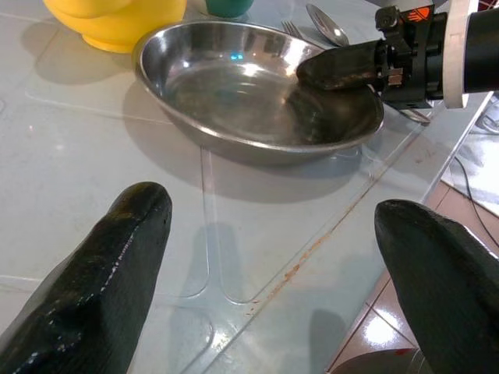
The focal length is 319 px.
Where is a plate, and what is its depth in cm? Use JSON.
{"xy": [258, 93], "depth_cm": 24.4}
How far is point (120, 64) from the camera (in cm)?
22.8
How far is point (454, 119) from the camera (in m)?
0.28
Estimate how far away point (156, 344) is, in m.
0.11
